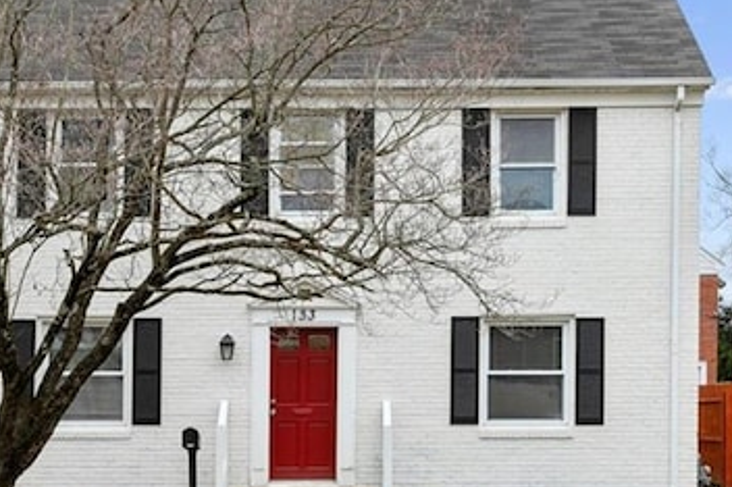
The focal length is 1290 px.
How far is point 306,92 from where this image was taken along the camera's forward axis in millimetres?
12533

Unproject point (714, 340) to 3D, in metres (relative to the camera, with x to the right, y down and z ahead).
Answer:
(11.59, 3.23, 43.82)

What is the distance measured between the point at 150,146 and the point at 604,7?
9110 mm

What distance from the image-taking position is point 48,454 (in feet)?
53.6

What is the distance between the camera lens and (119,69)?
11104 mm

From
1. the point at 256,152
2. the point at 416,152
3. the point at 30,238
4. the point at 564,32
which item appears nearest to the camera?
the point at 30,238

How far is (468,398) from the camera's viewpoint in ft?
54.6

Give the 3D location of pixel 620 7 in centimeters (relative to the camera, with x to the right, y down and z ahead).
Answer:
(350, -325, 1809)

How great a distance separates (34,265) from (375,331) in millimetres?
4472

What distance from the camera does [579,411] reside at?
16.7 meters

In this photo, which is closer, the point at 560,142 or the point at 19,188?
the point at 19,188

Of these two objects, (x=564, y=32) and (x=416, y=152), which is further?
(x=564, y=32)

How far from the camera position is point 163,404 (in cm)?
1643

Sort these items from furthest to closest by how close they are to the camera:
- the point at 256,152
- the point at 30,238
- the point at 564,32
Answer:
the point at 564,32 > the point at 256,152 > the point at 30,238

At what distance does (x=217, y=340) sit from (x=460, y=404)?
324cm

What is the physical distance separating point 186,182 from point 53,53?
3388 millimetres

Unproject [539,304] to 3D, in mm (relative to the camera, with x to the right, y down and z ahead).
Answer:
(2217, 787, 16680)

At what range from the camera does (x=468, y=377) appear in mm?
16638

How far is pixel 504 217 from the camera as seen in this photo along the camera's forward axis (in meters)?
16.7

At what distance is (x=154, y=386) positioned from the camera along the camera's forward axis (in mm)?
16394

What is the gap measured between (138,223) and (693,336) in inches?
283

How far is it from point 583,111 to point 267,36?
21.0ft
